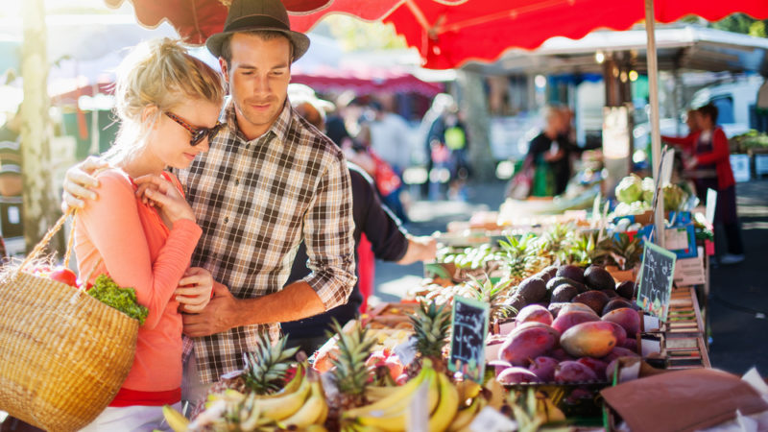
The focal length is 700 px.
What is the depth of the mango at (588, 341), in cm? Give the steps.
Edges: (559, 339), (617, 339)
Physical size: about 18.2 cm
Size in the image = 617 - 559 = 58 px
Distance = focal length * physical size / size in the image = 700 * 18.2 / 58 = 219.7 cm
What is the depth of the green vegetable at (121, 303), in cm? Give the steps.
Edges: (93, 281), (148, 314)
Physical size: about 17.5 cm
Size in the image = sqrt((148 - 93)^2 + (314 - 281)^2) = 64 px
Distance = focal length * physical size / size in the image = 700 * 17.5 / 64 = 191.4 cm
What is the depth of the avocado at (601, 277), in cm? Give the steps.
Edges: (584, 278), (613, 278)
Physical size: about 13.3 cm
Size in the image = 613 - 584 = 29 px
Distance = focal length * physical size / size in the image = 700 * 13.3 / 29 = 321.0 cm
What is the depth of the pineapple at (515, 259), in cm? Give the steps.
Edges: (514, 235), (514, 280)
Physical size: about 24.2 cm
Size in the image = 280 - 235 = 45 px
Distance = focal length * physical size / size in the image = 700 * 24.2 / 45 = 376.4 cm
